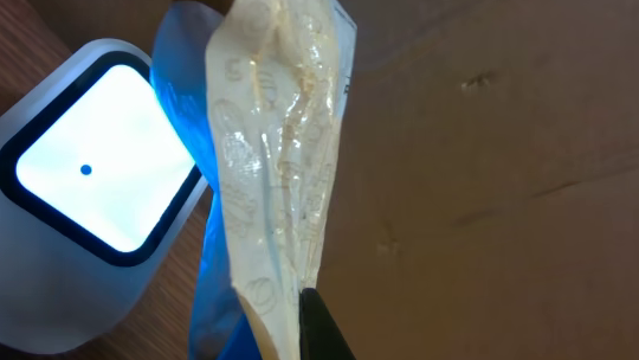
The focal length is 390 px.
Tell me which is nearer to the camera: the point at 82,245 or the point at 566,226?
the point at 82,245

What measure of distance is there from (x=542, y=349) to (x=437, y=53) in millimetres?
289

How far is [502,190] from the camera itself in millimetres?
275

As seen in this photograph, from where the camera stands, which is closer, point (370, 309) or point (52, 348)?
point (52, 348)

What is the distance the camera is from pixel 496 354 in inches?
14.53

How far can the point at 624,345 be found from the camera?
0.340 meters

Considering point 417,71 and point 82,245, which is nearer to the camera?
point 82,245

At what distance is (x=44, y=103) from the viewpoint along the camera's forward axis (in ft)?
0.464

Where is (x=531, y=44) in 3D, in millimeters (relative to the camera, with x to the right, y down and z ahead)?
(120, -77, 221)

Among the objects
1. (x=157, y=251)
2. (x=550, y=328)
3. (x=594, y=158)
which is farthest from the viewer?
(x=550, y=328)

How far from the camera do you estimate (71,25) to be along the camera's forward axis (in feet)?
0.833

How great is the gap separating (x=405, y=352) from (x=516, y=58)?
0.287m

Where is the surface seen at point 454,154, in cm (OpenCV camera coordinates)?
(9.1, -1.7, 26.4)

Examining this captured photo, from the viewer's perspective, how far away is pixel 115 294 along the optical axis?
0.507 feet

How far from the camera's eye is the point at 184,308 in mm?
253

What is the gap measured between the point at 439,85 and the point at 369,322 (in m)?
0.232

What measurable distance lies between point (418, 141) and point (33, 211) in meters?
0.217

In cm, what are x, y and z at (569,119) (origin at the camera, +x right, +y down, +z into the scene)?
(15.3, -3.8, 24.1)

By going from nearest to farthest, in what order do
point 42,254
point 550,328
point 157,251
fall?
point 42,254 → point 157,251 → point 550,328

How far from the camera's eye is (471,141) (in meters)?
0.258

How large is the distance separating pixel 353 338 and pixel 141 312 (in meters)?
0.224

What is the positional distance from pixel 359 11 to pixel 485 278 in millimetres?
233

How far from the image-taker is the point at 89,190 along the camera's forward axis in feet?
0.490
